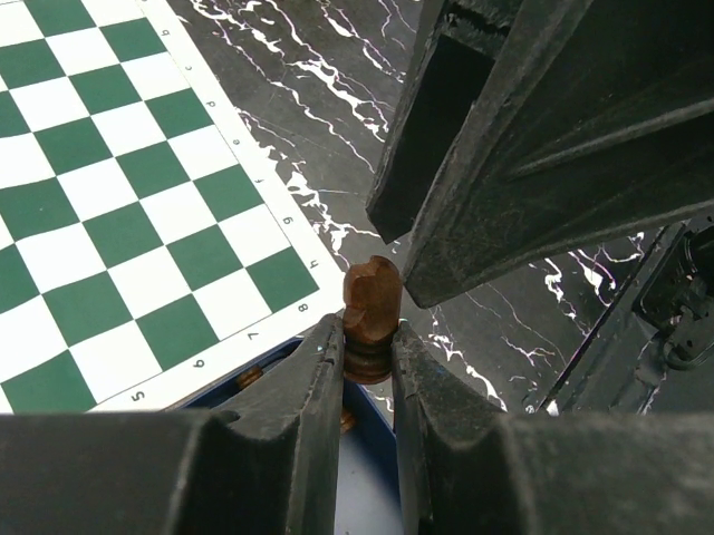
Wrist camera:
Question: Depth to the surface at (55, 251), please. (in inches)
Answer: 11.7

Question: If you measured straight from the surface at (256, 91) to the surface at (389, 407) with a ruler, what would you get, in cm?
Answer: 26.2

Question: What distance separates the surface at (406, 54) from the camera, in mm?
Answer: 446

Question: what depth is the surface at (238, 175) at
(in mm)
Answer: 351

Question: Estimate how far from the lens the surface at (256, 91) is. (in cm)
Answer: 38.5

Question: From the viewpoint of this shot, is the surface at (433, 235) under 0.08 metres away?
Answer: no

